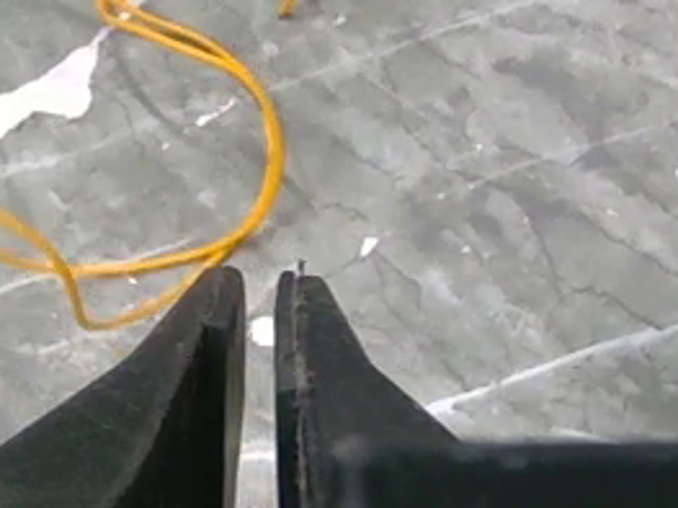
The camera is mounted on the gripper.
please estimate depth for point (x=436, y=217)
Roughly is fine. Answer: 24cm
Not the pixel distance, the real one: how far is point (x=614, y=241) from point (x=382, y=192)? Roughly is fine. Answer: 5cm
Please identify which of point (x=109, y=483) and point (x=555, y=1) is nearest the camera. Answer: point (x=109, y=483)
How far does point (x=349, y=302) lie from the point of view of this shot? Roughly is fine. Answer: 24cm
From where this photo was taken, how far away is point (x=266, y=145)? Roughly is fine. Answer: 25cm
Judging from the image, how far is point (x=349, y=302) from point (x=266, y=145)? Roughly is fine. Answer: 4cm
